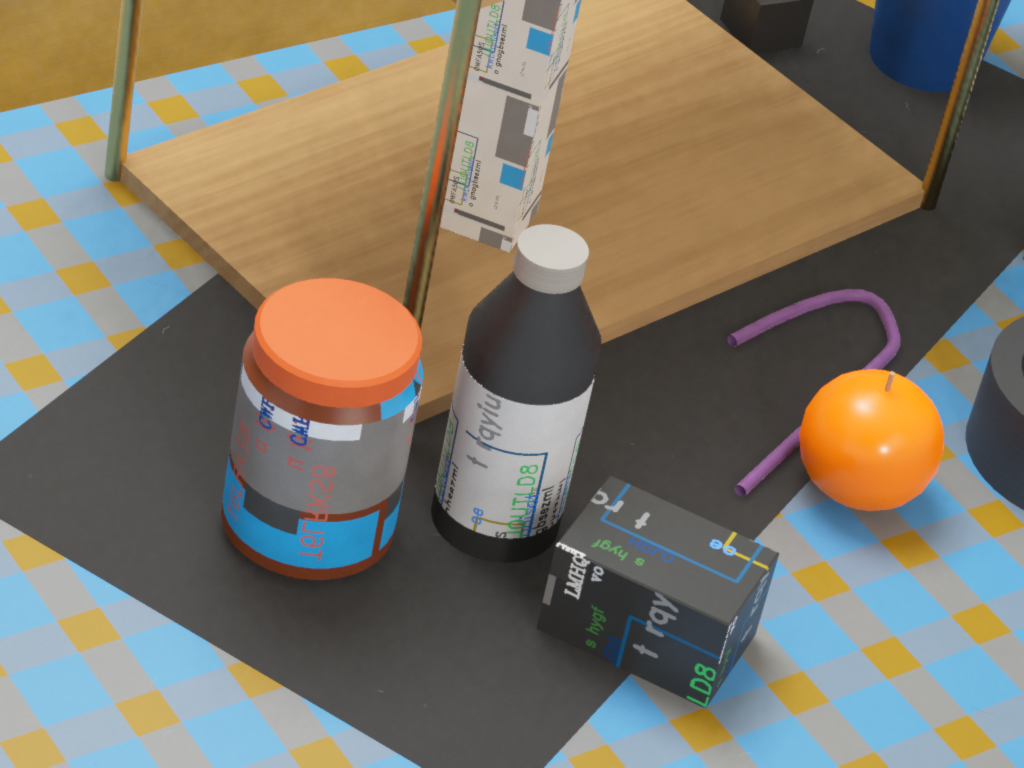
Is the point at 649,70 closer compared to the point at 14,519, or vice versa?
the point at 14,519

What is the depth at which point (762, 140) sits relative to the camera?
1676 millimetres

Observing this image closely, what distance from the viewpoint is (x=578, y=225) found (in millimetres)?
1594

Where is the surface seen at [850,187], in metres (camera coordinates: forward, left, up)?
(1.656, -0.174, 0.101)

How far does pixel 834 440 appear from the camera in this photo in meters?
1.45

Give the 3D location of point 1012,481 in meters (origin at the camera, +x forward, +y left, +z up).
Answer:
(1.497, -0.233, -0.045)

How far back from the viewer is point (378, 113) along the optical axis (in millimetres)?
1639

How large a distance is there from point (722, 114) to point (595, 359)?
1.180 ft

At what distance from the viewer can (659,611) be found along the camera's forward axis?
1348mm

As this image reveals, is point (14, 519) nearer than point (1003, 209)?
Yes

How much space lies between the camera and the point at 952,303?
161.3 cm

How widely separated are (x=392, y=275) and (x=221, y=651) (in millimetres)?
261

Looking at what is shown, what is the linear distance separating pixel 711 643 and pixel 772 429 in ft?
0.64

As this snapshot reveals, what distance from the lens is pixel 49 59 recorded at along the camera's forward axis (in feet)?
6.50

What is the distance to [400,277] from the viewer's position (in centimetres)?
154.0

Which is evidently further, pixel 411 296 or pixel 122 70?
pixel 122 70

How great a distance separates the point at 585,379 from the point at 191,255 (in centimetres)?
26.7
